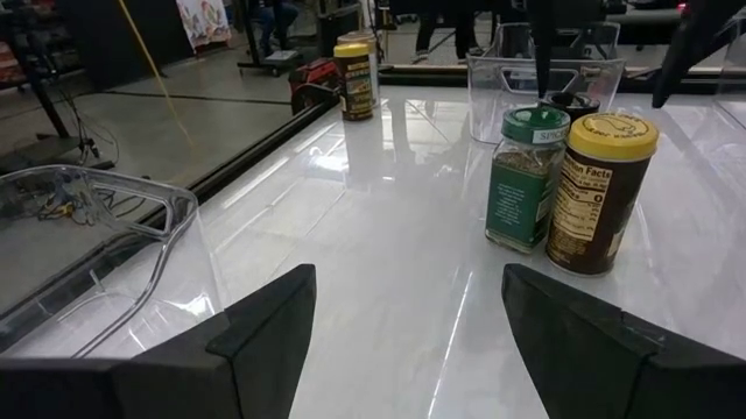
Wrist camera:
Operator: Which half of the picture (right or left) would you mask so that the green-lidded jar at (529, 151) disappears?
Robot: right
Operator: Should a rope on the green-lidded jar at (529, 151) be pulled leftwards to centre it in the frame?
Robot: yes
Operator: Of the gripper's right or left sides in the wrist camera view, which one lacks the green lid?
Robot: left
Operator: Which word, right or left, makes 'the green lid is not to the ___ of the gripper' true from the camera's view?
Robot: left
